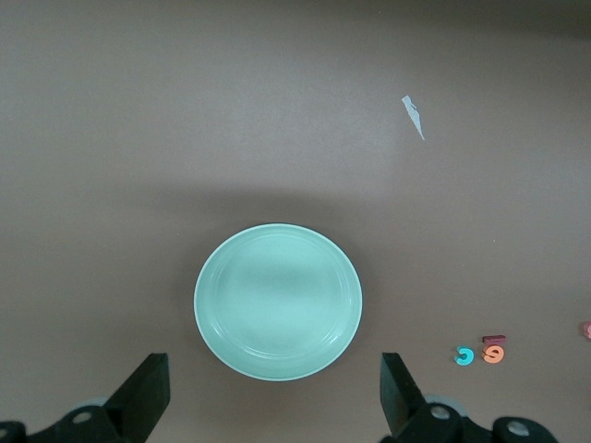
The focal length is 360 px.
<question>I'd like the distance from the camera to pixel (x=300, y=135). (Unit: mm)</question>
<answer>about 413 millimetres</answer>
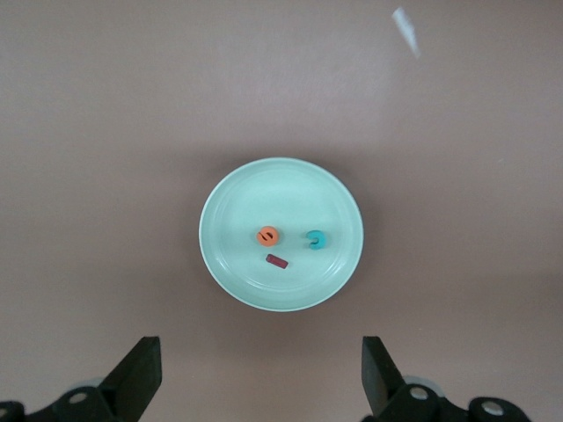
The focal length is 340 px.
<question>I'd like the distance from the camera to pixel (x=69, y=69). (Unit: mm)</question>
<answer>about 388 millimetres</answer>
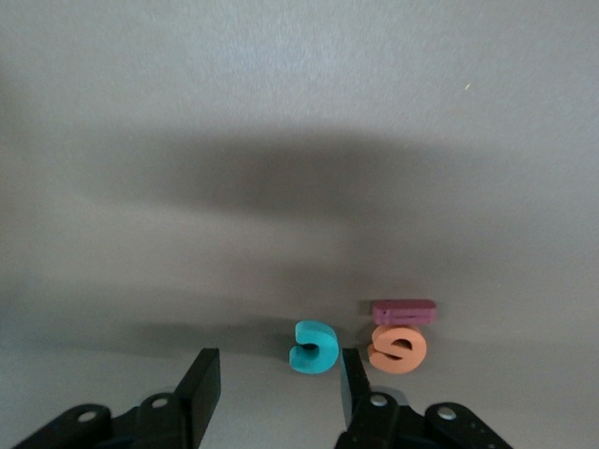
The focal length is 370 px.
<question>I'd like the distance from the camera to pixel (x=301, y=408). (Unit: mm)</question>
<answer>about 189 millimetres</answer>
